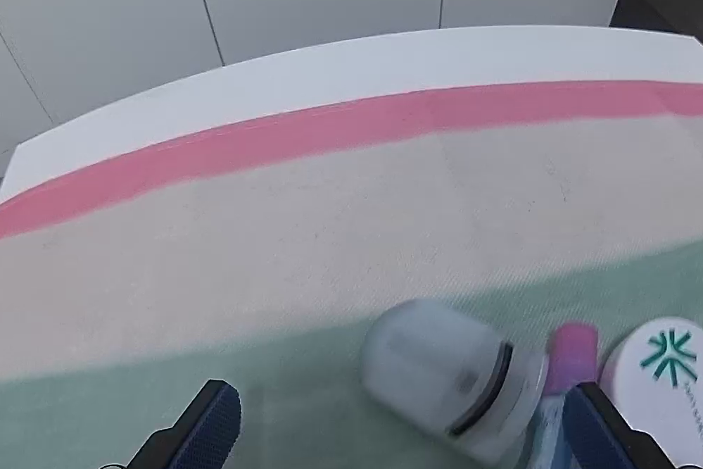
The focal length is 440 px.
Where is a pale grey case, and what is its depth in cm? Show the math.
Position in the image: (438, 377)
Edges: (366, 336), (532, 416)
Apparent size = sqrt((532 - 366)**2 + (416 - 336)**2) = 184 px
Real size ~ 5.8 cm
Distance = focal length * real size / apparent size = 440 * 5.8 / 184 = 13.9 cm
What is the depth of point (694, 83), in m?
0.234
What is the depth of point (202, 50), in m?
0.747
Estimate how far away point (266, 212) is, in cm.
17.0
